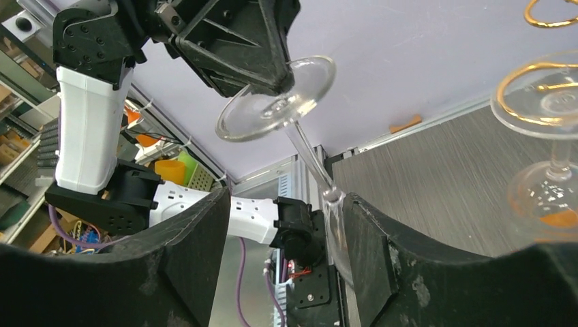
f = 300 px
Question: If I'm looking through this camera, how far away is point [28, 121]? Report lengths in millimetres.
Answer: 2465

Question: Check if point [379, 287] is closer to camera than point [48, 39]. Answer yes or no.
Answer: yes

Question: Between point [478, 278] and point [320, 206], which is at greater depth?
Answer: point [320, 206]

